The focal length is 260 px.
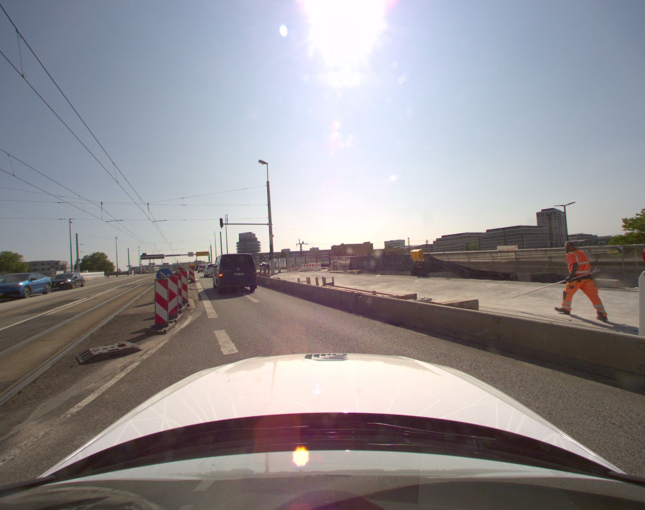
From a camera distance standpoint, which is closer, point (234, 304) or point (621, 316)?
point (621, 316)

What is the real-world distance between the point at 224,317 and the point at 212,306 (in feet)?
7.24

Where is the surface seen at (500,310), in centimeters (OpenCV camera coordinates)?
(482, 148, 707)

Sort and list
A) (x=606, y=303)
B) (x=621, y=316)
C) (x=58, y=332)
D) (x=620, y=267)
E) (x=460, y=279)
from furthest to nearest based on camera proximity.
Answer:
(x=460, y=279) → (x=620, y=267) → (x=606, y=303) → (x=58, y=332) → (x=621, y=316)

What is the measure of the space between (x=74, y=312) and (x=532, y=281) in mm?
18375

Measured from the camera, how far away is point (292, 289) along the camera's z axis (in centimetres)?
1181

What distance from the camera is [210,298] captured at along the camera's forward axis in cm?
1144

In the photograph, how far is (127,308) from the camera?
9.17 m

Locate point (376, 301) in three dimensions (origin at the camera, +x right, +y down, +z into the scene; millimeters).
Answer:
(1390, 1182, 6698)

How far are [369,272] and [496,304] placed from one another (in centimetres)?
1442

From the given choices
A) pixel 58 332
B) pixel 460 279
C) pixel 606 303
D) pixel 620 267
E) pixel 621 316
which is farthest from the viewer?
pixel 460 279

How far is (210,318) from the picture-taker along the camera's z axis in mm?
7216

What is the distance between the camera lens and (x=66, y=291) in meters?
19.1

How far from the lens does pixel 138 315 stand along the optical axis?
785cm

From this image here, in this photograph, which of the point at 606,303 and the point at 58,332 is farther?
the point at 606,303

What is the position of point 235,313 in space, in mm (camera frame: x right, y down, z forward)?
(-2665, 1772, 7965)

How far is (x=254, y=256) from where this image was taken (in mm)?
12800

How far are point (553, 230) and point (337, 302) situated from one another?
281 ft

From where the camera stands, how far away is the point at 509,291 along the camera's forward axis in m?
9.38

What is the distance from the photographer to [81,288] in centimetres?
2162

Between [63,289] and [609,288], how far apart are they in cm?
3335

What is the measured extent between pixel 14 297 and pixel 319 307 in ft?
63.5

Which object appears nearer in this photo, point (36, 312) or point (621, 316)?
point (621, 316)
